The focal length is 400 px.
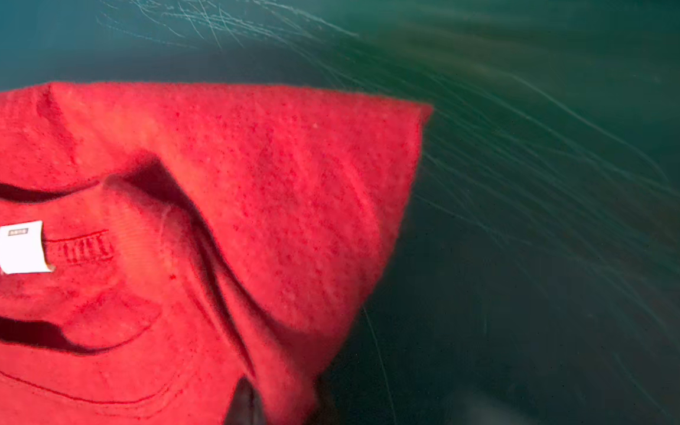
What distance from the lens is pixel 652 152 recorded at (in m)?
0.150

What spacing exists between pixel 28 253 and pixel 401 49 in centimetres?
17.7

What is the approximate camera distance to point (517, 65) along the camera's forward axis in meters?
0.164

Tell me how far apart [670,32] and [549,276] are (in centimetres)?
8.5

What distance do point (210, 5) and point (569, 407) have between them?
231 millimetres

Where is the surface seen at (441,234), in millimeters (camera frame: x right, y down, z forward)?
(37, 7, 164)

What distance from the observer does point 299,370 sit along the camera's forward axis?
3.38 inches

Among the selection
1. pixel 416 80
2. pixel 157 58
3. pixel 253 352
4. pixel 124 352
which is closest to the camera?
pixel 253 352

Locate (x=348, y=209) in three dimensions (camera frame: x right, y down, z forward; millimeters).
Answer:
(1, -1, 95)

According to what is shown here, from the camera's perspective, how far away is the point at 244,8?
0.205 m

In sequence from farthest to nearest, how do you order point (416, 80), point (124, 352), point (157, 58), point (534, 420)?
point (157, 58) → point (416, 80) → point (534, 420) → point (124, 352)

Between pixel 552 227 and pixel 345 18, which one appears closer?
pixel 552 227

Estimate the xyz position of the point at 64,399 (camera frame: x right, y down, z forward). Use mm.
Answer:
(-104, 66, 136)

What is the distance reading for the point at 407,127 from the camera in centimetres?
9.6

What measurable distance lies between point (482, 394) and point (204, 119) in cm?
12.7

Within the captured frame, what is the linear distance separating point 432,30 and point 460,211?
73 millimetres

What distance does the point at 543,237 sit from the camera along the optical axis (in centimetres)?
15.5

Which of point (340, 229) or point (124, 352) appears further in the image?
point (124, 352)

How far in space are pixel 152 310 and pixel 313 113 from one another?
0.266ft

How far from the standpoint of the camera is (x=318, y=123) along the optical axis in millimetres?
97

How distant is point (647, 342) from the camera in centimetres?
14.4

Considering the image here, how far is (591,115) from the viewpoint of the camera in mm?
156

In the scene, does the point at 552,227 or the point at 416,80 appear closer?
the point at 552,227
